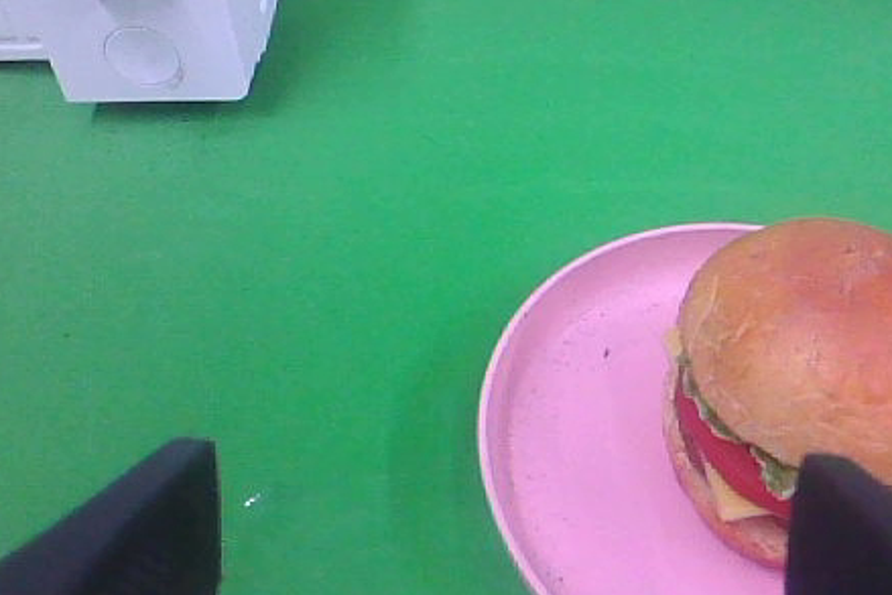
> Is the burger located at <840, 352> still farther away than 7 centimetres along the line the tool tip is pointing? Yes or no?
yes
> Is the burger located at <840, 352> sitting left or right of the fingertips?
right
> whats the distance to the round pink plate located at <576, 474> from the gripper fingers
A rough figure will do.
about 28 centimetres
